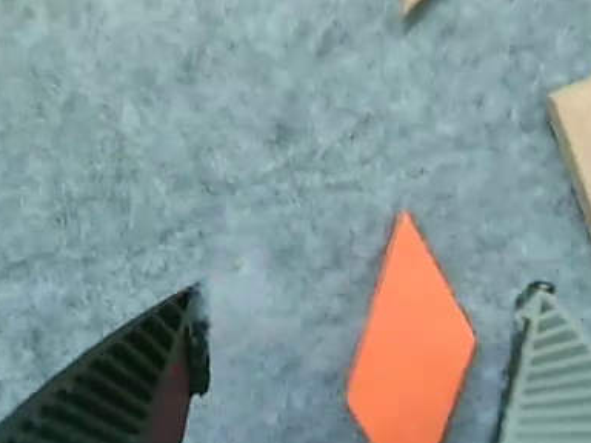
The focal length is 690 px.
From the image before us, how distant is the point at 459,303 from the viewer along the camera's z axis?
0.569 ft

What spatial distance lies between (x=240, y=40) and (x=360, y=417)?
0.313 ft

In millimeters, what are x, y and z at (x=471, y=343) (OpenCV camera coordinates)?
(41, 28, 166)

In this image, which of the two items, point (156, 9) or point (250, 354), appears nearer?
point (156, 9)

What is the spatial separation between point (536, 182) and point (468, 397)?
57mm

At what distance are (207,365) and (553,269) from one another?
0.297 feet

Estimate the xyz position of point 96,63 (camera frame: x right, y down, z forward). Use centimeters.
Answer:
(-4.8, -3.8, 16.3)

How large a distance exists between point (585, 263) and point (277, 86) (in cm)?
8.3

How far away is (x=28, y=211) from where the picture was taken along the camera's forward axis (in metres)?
0.17

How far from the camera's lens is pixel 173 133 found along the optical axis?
16.6 cm

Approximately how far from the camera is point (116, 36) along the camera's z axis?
0.528 feet

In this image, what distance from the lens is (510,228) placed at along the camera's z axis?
16.8 cm

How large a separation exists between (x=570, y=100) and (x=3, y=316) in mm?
148

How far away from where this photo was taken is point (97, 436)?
0.09 metres

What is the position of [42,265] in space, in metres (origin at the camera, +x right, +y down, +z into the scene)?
(-0.066, 0.011, 0.177)

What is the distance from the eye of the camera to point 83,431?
0.300ft

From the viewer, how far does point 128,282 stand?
0.18m

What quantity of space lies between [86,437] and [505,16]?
0.12 m

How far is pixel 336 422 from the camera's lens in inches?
7.21
